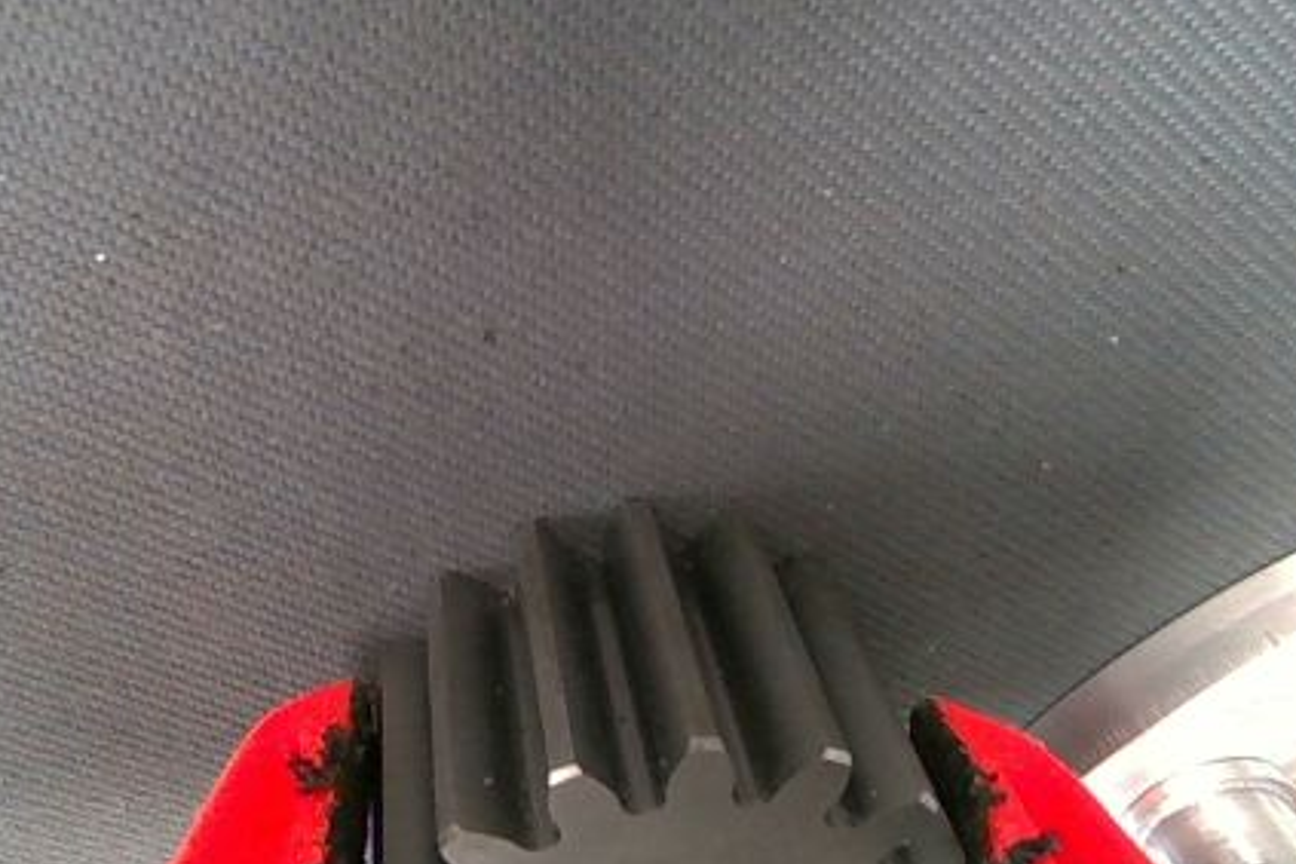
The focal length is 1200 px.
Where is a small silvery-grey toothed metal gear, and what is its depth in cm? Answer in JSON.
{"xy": [663, 825], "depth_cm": 7.6}
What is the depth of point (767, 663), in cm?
8.1
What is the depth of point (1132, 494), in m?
0.098
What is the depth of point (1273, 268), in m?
0.087
